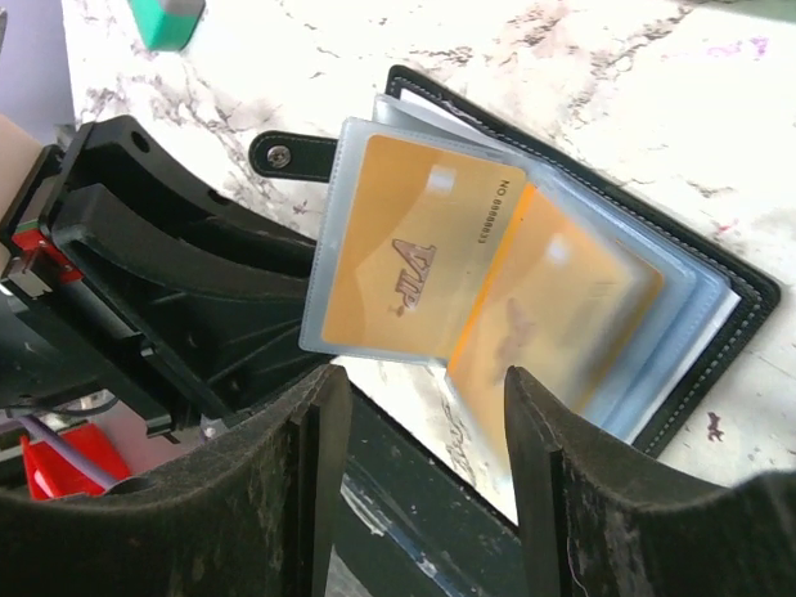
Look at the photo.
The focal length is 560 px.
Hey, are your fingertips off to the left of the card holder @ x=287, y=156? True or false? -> false
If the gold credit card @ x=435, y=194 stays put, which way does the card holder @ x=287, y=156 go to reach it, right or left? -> right
